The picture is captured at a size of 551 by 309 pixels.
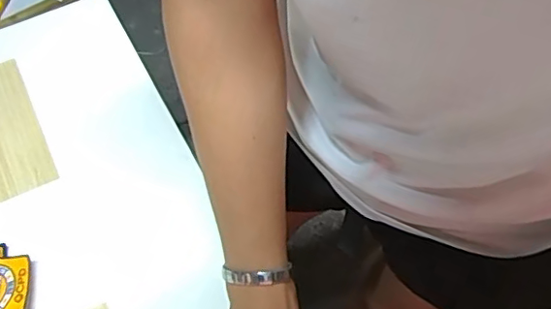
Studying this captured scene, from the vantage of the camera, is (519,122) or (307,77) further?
(307,77)

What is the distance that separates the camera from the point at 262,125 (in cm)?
39.2

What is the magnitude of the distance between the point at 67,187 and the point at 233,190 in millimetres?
276

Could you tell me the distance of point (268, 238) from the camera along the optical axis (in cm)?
40.3

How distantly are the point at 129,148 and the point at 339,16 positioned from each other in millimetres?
379

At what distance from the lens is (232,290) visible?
430 millimetres

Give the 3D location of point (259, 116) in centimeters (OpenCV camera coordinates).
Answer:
(-1.2, -2.6, 39.0)

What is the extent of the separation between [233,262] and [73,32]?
44.7 centimetres

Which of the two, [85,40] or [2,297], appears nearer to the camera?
[2,297]

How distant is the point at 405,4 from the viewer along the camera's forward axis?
26.8 cm

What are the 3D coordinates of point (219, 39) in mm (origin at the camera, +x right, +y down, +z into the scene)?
(-38, -77, 372)

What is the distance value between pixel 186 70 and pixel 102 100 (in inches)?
11.69

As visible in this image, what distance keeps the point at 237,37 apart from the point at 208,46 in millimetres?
21

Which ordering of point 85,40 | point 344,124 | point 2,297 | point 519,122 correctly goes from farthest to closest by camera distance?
point 85,40 > point 2,297 > point 344,124 > point 519,122

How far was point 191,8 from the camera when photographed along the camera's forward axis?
1.190ft

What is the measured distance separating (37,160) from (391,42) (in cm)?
44.2

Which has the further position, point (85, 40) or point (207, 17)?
point (85, 40)

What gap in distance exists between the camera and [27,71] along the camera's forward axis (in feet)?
2.180

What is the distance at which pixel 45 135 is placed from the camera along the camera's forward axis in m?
0.609

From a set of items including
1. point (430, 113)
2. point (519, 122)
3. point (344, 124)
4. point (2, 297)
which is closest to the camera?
point (519, 122)

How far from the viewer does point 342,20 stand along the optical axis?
11.91 inches

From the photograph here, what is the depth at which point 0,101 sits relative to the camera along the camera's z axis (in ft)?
2.085

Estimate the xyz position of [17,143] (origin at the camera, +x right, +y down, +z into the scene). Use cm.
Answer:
(-29.0, -1.2, 60.3)
